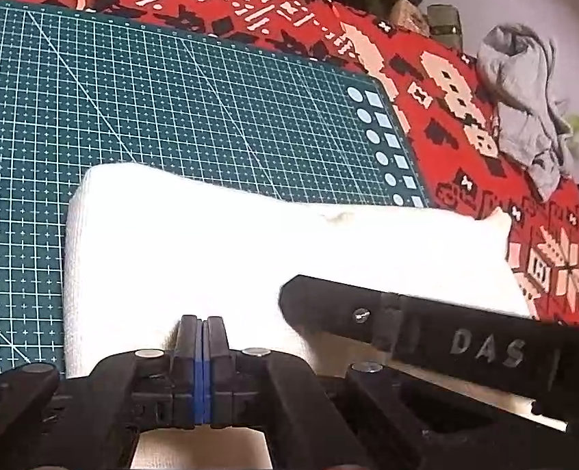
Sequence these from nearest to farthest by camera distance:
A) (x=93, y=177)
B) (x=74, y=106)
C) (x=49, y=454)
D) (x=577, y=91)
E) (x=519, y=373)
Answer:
(x=49, y=454) → (x=519, y=373) → (x=93, y=177) → (x=74, y=106) → (x=577, y=91)

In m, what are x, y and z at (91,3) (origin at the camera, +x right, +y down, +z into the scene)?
(-0.114, -0.139, 0.265)

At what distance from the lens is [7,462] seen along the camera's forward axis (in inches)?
2.48

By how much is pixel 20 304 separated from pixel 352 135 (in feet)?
0.76

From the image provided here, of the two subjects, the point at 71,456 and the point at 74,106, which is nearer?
the point at 71,456

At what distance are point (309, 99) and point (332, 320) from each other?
185mm

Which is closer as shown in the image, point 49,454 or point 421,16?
point 49,454

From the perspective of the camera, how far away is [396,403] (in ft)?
0.28

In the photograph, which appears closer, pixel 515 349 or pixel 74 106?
pixel 515 349

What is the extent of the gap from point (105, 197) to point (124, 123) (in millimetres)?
76

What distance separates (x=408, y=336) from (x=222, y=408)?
0.06m

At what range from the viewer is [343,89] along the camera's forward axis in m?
0.35

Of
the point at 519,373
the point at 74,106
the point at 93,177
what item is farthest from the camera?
the point at 74,106

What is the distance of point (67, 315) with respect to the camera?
0.506ft

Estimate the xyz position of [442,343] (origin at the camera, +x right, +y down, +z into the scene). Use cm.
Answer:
(4.1, 2.8, 12.8)

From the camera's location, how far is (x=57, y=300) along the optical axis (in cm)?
17.5

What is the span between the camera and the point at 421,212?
302 mm

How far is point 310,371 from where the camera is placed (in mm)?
100

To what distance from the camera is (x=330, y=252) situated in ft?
0.72

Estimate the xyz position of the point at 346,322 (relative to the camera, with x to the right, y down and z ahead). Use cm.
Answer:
(2.0, 2.9, 16.9)

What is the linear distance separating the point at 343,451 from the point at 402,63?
41.4 centimetres

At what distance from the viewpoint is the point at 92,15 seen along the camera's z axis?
255 millimetres

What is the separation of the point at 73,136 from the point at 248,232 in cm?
9.4
